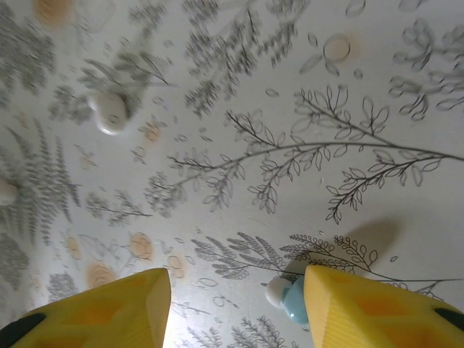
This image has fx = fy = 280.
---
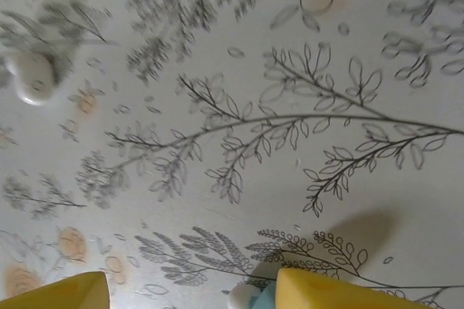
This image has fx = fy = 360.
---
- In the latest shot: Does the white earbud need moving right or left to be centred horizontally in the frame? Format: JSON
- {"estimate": "right"}
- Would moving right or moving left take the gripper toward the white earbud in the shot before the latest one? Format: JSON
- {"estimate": "left"}
